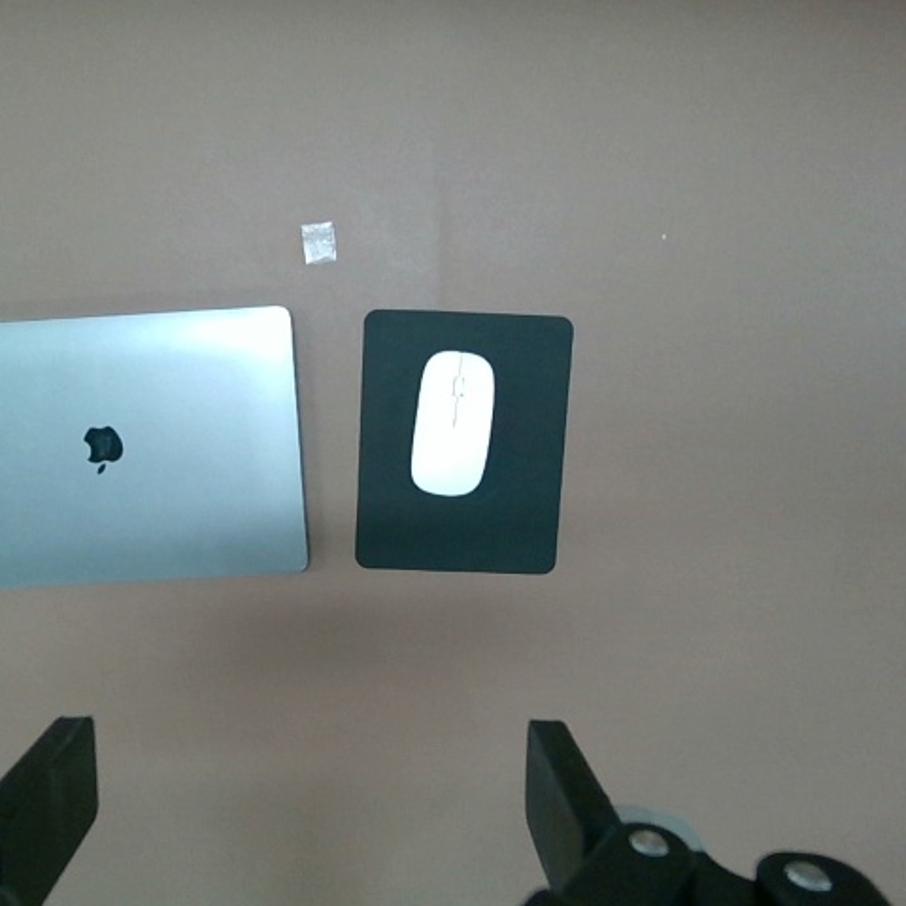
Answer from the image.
Euclidean distance to the white mouse at <455, 404> from fingertips: 0.43 m.
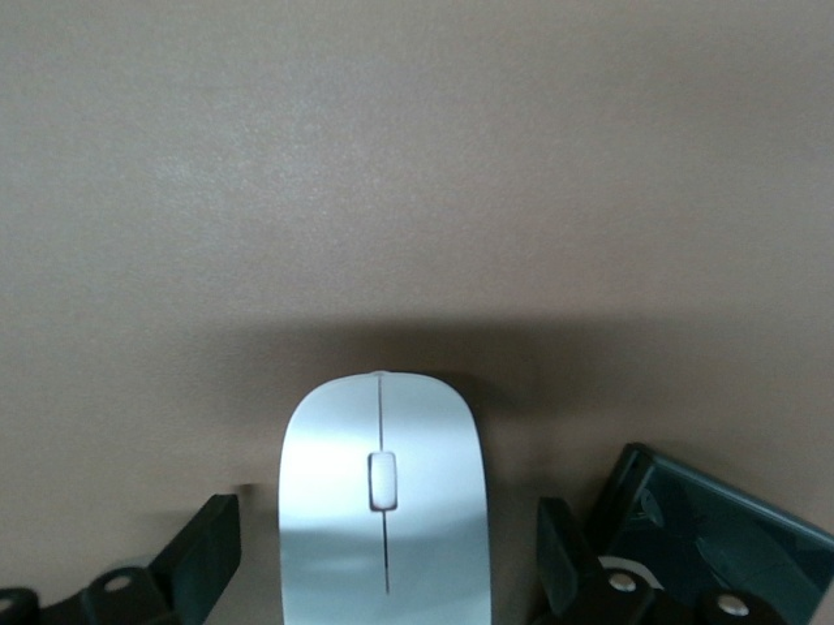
Euclidean distance to the mouse at <383, 533> from fingertips: 0.03 m.
